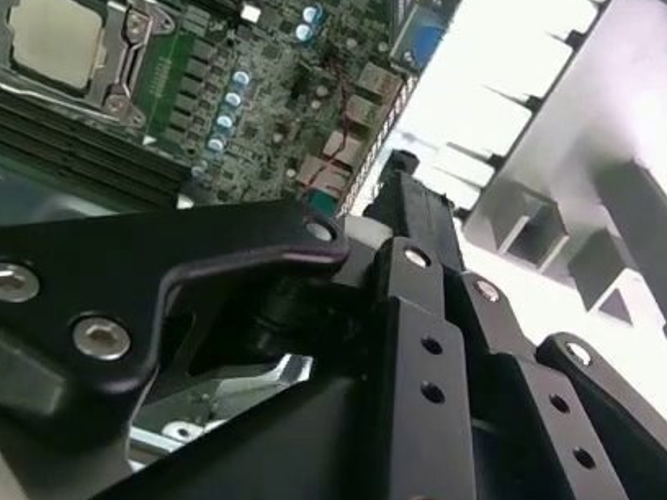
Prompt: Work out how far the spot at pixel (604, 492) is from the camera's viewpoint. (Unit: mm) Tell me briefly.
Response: The depth of the spot at pixel (604, 492) is 78 millimeters.

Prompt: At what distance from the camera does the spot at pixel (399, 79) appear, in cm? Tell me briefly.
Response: The spot at pixel (399, 79) lies at roughly 30.3 centimeters from the camera.

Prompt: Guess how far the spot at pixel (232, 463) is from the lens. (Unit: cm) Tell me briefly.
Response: The range from the camera to the spot at pixel (232, 463) is 7.1 centimeters.

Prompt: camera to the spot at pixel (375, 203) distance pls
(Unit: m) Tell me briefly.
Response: The camera sees the spot at pixel (375, 203) at a depth of 0.164 meters.

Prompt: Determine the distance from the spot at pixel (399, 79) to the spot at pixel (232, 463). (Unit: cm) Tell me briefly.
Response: The spot at pixel (399, 79) and the spot at pixel (232, 463) are 25.8 centimeters apart.

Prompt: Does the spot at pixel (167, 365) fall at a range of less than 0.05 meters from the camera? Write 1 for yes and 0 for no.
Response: 0

